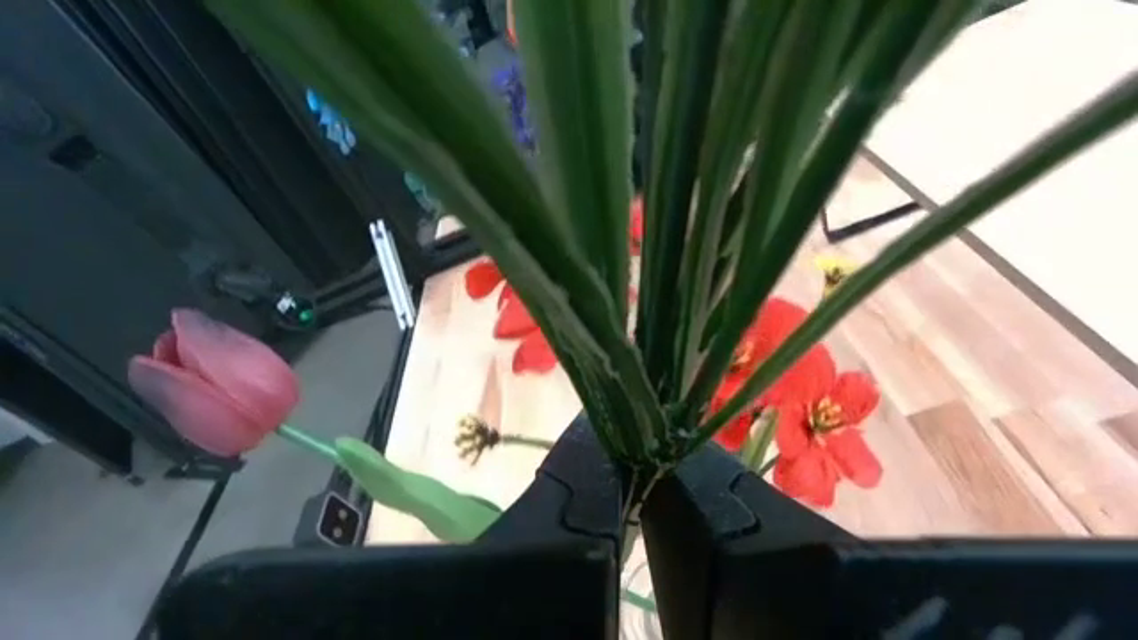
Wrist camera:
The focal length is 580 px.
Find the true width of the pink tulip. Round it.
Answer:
Something like 5 cm.
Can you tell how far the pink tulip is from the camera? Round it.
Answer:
17 cm from the camera.
